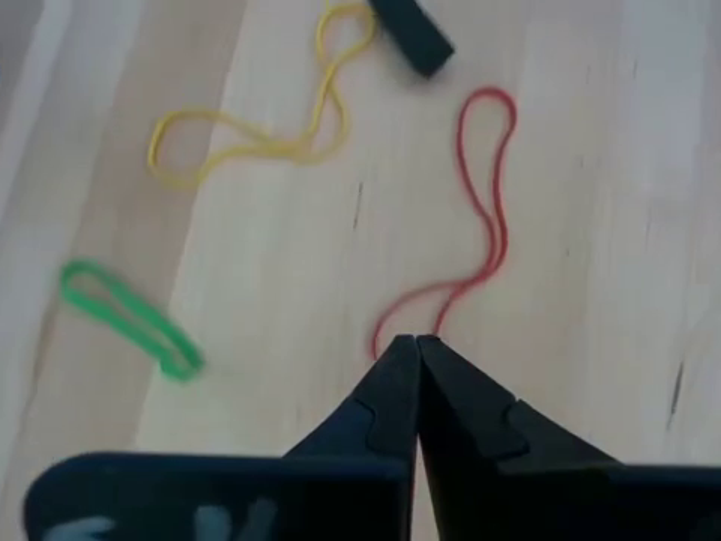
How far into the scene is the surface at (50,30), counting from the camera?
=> roughly 0.230 meters
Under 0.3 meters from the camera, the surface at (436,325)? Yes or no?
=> yes
